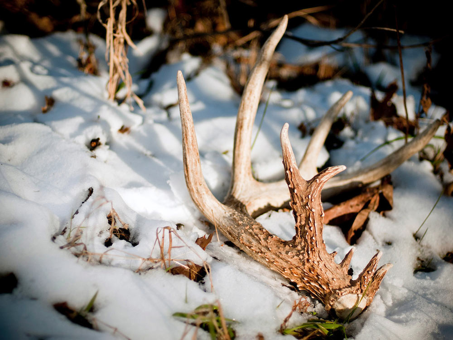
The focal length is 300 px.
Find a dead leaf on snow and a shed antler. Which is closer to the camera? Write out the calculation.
Dead leaf on snow: at (359, 210), depth ≈ 31.6 cm
Shed antler: at (301, 197), depth ≈ 24.1 cm
Depths: 24.1 < 31.6
Closer: shed antler
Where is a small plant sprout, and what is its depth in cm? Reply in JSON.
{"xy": [426, 218], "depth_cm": 31.7}
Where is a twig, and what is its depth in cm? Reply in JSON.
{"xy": [402, 82], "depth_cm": 33.9}
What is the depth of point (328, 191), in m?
0.33
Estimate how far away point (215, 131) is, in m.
0.40
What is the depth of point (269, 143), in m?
0.39
